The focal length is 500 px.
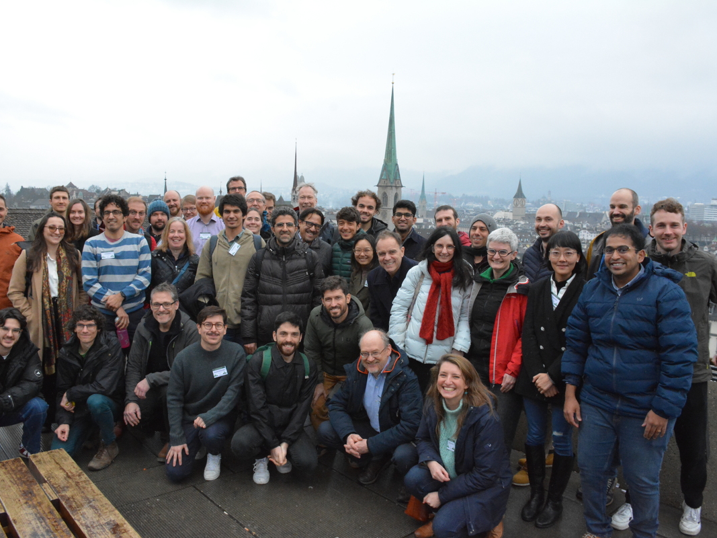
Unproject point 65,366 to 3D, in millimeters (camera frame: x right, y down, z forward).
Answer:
(-2578, 861, 4425)

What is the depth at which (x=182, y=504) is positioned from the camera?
381cm

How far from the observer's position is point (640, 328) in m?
3.00

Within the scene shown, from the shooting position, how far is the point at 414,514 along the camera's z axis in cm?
365

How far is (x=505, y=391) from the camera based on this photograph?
382cm

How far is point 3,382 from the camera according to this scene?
4267 mm

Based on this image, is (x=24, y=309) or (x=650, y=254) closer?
(x=650, y=254)

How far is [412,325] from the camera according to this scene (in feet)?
14.3

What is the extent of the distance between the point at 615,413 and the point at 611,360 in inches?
13.4

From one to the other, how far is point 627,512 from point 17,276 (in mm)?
5718

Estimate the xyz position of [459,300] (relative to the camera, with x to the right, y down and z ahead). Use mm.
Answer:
(838, 259, 4172)

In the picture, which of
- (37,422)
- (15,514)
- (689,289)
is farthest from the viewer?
(37,422)

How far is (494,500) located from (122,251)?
4.14 meters

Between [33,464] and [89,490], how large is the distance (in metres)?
0.64

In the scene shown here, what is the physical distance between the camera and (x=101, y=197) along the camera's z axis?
5553mm

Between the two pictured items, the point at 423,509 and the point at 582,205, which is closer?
the point at 423,509

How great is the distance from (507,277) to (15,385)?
4.20 m

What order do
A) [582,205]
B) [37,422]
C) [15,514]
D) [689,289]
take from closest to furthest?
[15,514] → [689,289] → [37,422] → [582,205]

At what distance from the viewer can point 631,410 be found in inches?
122

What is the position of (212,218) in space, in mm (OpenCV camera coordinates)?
(-1837, -636, 6316)

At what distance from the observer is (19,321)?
4213mm

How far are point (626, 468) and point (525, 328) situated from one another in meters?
1.07

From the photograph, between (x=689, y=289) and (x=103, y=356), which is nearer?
(x=689, y=289)
